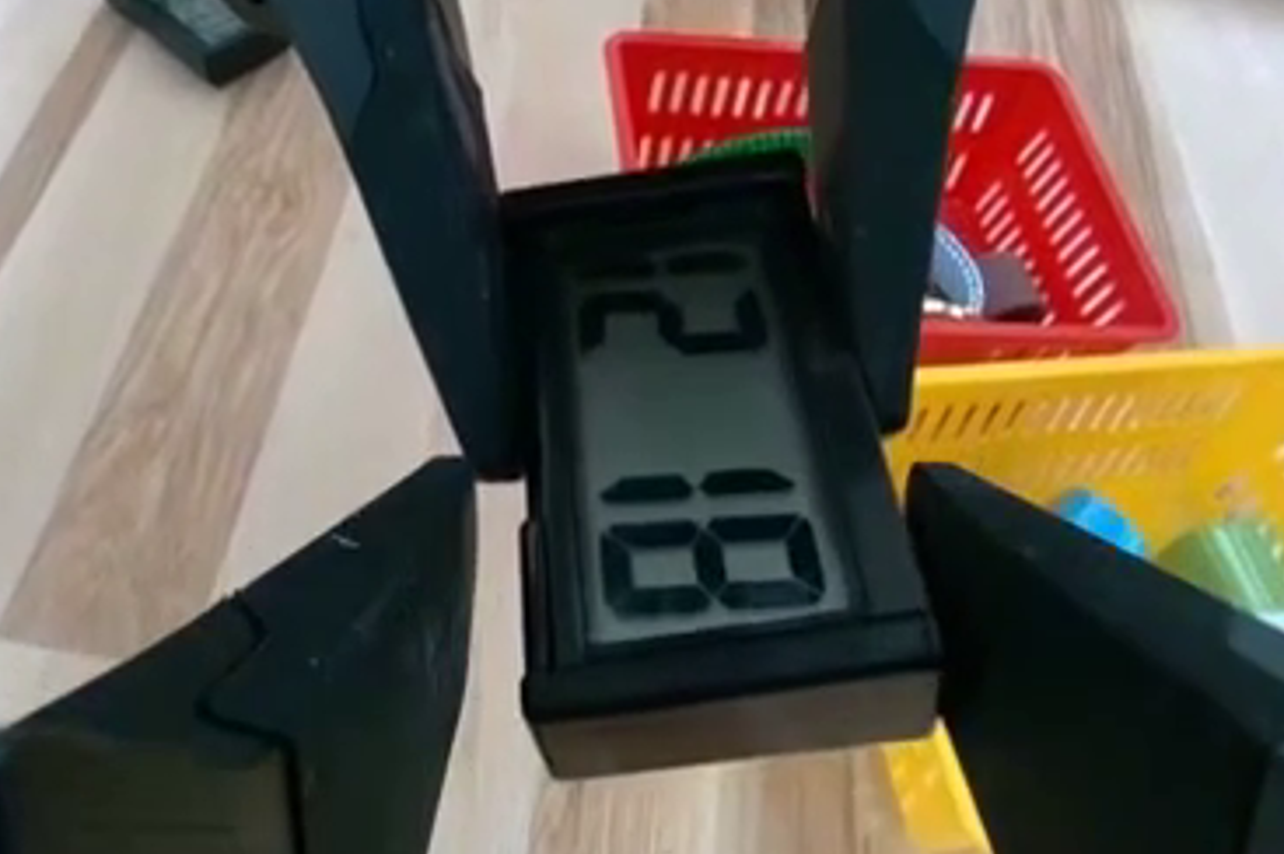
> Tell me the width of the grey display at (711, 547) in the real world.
2.2 centimetres
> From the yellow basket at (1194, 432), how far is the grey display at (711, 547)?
27.9 centimetres
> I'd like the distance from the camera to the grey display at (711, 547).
10.1 centimetres
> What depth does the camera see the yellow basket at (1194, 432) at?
32.5 centimetres
